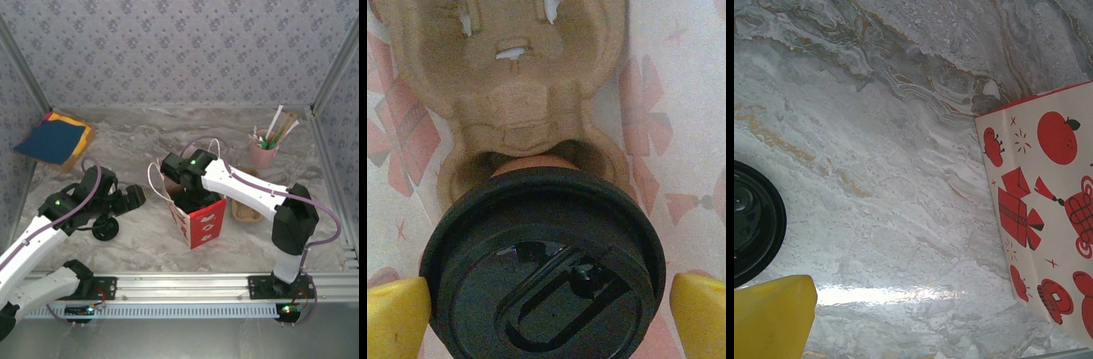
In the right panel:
Which way, and how far, should the hand shift sideways to be centered on the loose black lid near (739, 221)?
(A) 16 centimetres to the left (B) 16 centimetres to the right
Answer: (A) 16 centimetres to the left
How far is the loose black lid near (739, 221) in front of your fingers, counting only the gripper's forward direction?
(A) 18 centimetres (B) 10 centimetres
Answer: (B) 10 centimetres
